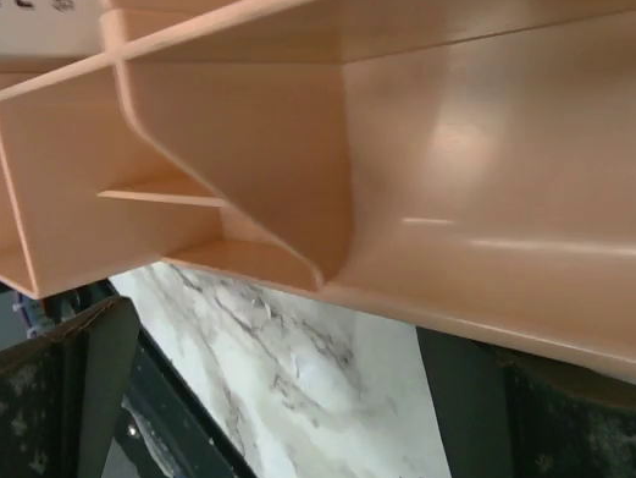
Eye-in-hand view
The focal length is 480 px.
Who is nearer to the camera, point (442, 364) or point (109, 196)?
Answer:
Point (442, 364).
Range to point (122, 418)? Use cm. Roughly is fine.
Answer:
36 cm.
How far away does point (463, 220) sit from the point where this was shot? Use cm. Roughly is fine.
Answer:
14 cm.
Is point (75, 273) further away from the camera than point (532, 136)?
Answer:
Yes.
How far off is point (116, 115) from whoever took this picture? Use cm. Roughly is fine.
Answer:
15 cm.
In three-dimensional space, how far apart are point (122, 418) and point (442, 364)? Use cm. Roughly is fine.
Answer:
32 cm.
